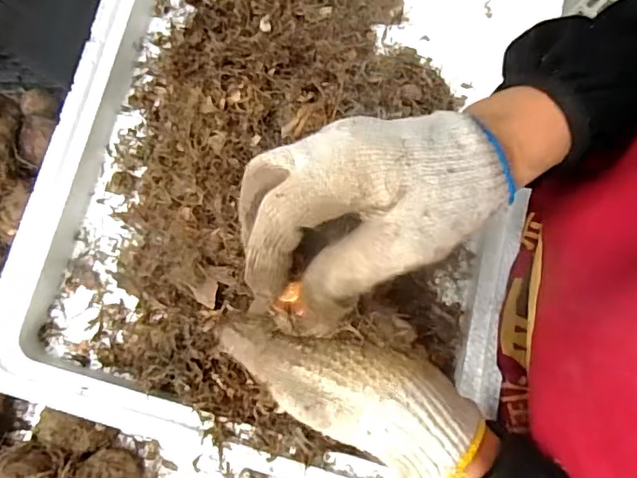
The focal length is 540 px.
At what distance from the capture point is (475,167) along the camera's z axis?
25.0cm

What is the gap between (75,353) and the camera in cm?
44.3

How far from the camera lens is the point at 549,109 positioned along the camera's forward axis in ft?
0.889

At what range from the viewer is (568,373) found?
0.817 feet

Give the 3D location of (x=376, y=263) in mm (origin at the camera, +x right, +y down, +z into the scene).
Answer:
(26, 10, 251)

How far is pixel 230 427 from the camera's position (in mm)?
396

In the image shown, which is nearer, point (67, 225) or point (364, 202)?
point (364, 202)

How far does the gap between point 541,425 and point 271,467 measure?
186 mm

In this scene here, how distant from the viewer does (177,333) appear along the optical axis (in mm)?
433

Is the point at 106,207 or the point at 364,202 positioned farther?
the point at 106,207

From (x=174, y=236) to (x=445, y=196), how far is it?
0.236 m

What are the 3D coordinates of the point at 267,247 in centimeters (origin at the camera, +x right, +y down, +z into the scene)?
(-2.3, 0.3, 24.6)

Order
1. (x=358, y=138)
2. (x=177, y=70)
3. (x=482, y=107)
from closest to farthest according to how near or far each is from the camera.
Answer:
(x=358, y=138) < (x=482, y=107) < (x=177, y=70)

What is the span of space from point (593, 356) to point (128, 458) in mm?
352

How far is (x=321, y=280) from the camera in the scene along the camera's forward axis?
0.252 metres

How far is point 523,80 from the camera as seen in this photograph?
0.283 m

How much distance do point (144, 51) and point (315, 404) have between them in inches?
14.56

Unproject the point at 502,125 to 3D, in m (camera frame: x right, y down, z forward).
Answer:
(0.090, -0.057, 0.270)

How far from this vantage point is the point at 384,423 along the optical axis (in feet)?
0.864

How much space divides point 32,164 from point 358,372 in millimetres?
337

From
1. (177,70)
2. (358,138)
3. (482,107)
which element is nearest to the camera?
(358,138)

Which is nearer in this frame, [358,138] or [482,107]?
[358,138]

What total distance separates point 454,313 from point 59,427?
12.11 inches
